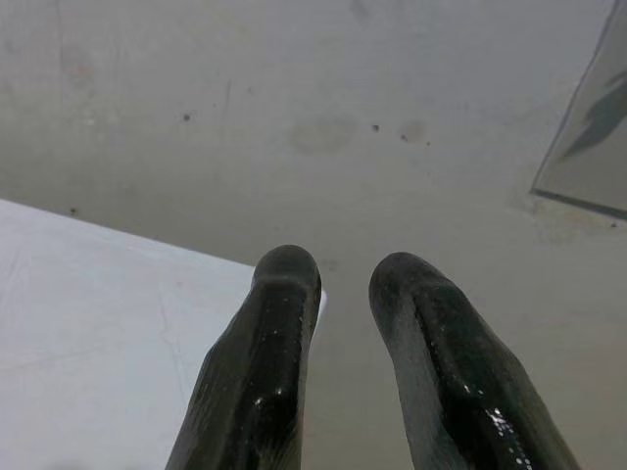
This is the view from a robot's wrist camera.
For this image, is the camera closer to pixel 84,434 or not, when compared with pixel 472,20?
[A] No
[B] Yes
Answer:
B
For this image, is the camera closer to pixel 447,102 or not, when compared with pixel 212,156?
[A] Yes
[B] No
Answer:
A
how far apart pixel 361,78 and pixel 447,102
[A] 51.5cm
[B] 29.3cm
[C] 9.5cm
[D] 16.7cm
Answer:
C
